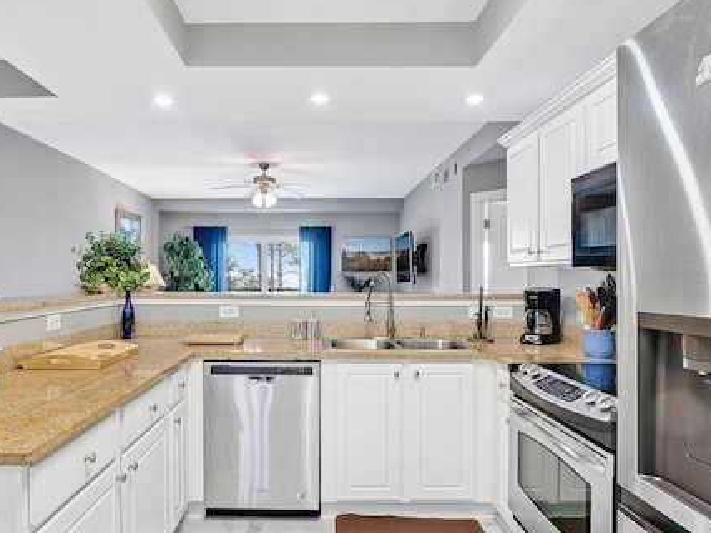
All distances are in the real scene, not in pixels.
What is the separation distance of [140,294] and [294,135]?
2.22 metres

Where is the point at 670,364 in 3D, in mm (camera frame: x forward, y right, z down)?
(1297, 741, 236)

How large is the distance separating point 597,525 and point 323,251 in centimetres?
733

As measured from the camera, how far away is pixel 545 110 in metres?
2.64

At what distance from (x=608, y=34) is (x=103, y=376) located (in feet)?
8.39

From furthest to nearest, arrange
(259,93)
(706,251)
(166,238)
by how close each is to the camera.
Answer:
(166,238) > (259,93) > (706,251)

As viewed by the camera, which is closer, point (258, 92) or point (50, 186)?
point (258, 92)

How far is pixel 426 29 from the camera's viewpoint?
2.70 meters

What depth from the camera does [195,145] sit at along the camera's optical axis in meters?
5.02

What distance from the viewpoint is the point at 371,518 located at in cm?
269

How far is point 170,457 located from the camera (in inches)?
88.8

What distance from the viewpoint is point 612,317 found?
2650 mm

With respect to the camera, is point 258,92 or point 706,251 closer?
point 706,251

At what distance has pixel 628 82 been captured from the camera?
138 centimetres

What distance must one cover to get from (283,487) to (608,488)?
62.8 inches

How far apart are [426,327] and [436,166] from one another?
3206 mm

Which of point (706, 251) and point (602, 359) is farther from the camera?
point (602, 359)

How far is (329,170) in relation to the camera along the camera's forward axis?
6.32m

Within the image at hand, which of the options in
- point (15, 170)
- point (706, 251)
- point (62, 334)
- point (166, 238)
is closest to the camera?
point (706, 251)

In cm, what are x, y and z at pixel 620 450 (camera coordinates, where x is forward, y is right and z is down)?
(143, 70, 49)

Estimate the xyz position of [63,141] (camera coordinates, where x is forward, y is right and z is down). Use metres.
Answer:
(4.70, -2.73, -1.16)

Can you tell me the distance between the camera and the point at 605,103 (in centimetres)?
217

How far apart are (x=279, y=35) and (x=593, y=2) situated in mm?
1378
